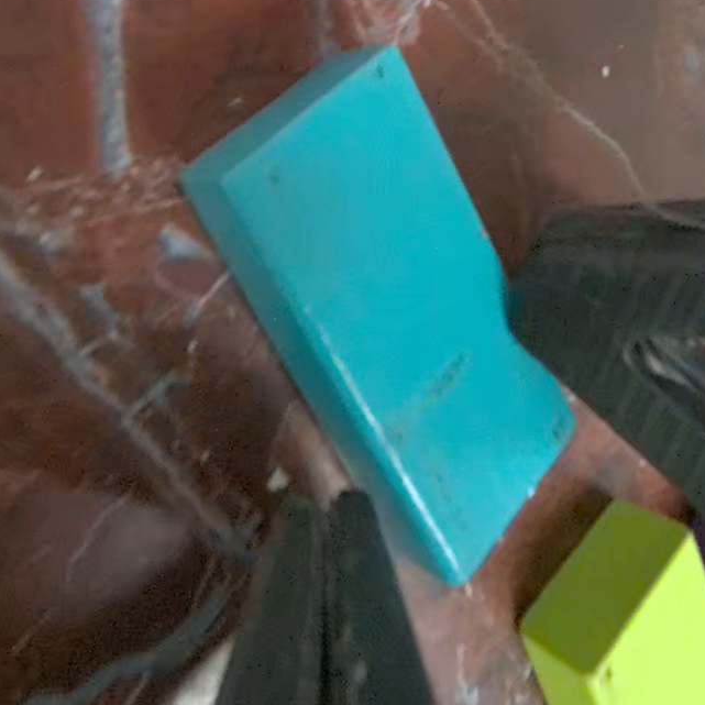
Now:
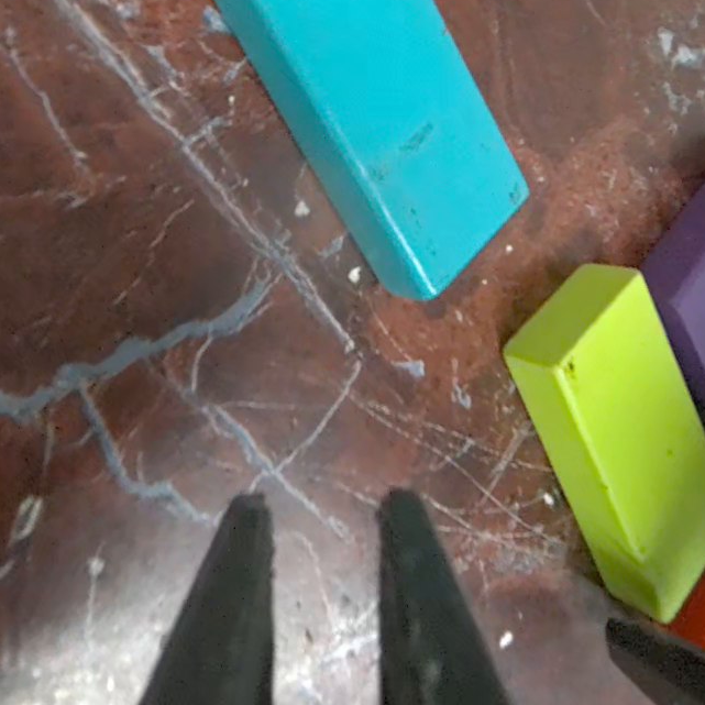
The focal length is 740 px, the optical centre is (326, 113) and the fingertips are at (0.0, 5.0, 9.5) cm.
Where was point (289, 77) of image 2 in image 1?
[286, 317]
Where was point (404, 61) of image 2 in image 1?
[430, 280]
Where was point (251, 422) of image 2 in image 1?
out of view
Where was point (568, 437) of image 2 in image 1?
out of view
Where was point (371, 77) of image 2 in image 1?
[389, 307]
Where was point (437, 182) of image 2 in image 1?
[468, 433]
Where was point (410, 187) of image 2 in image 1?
[436, 445]
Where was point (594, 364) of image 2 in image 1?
[635, 669]
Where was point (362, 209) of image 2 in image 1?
[377, 481]
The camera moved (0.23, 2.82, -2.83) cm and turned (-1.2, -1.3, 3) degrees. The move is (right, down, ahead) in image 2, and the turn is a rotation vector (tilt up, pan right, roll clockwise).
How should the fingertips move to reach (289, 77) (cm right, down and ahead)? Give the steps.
In image 1: (286, 317)
Lens distortion: small
Without the rotation = (286, 317) rotated by (1.2, 1.3, -3) degrees = (313, 302)
Disparity in y = 302 − 77 = 225 px
Pixels from centre = 302 − 113 = 189 px
Depth = (focal length × move down − pixels from centre × move ahead) / disparity = (740 × 2.82 − 189 × (-2.83)) / 225 = (2086.8 − (-534.87)) / 225 = 2621.67 / 225 = 11.7 cm
Right of the camera = (x − centre x) × depth / focal length = (289 − 326) × 11.7 / 740 = -0.6 cm
Down from the camera = (y − centre y) × depth / focal length = (77 − 113) × 11.7 / 740 = -0.6 cm
From the fingertips = (right, down, depth) − fingertips = (-0.6, -0.6, 11.7) − (0.0, 5.0, 9.5) = (-0.6, -5.6, 2.2) cm
Would the fingertips close on that exact spot? no
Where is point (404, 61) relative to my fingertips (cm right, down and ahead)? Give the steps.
In image 1: (430, 280)
Lens distortion: small
Without the rotation = (430, 280) rotated by (1.2, 1.3, -3) degrees = (455, 258)
Disparity in y = 258 − 61 = 197 px
Pixels from centre = 258 − 113 = 145 px
Depth = (focal length × move down − pixels from centre × move ahead) / disparity = (740 × 2.82 − 145 × (-2.83)) / 197 = (2086.8 − (-410.35)) / 197 = 2497.15 / 197 = 12.7 cm
Right of the camera = (x − centre x) × depth / focal length = (404 − 326) × 12.7 / 740 = 1.3 cm
Down from the camera = (y − centre y) × depth / focal length = (61 − 113) × 12.7 / 740 = -0.9 cm
From the fingertips = (right, down, depth) − fingertips = (1.3, -0.9, 12.7) − (0.0, 5.0, 9.5) = (1.3, -5.9, 3.2) cm
Would the fingertips close on that exact spot? no
